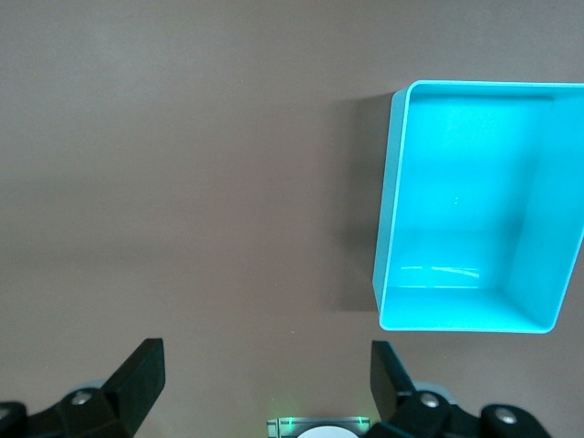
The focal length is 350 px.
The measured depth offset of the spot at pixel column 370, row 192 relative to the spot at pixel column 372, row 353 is thirty-eight centimetres.
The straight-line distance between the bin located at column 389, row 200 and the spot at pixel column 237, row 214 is twenty-two centimetres.
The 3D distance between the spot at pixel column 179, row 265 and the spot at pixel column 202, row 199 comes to twelve centimetres.
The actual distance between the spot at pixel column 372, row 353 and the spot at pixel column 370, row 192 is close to forty centimetres.
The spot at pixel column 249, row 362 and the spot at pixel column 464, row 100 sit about fifty-four centimetres from each other.
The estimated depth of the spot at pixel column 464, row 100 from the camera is forty-eight centimetres.
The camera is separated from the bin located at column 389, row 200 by forty-seven centimetres.
